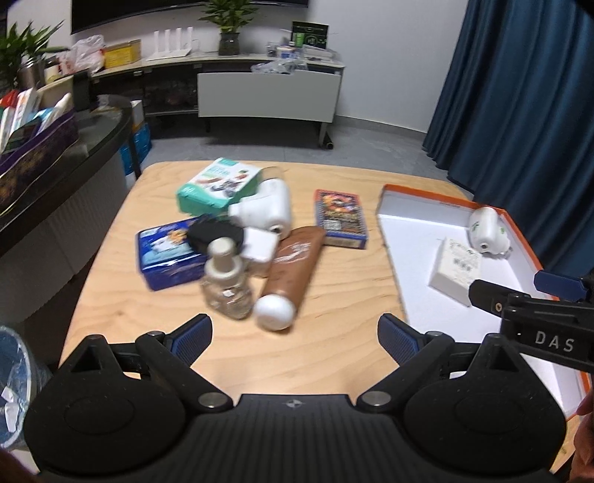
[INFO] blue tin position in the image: 166,256
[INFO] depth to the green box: 324 mm
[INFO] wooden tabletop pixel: 352,282
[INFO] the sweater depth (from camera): not in view
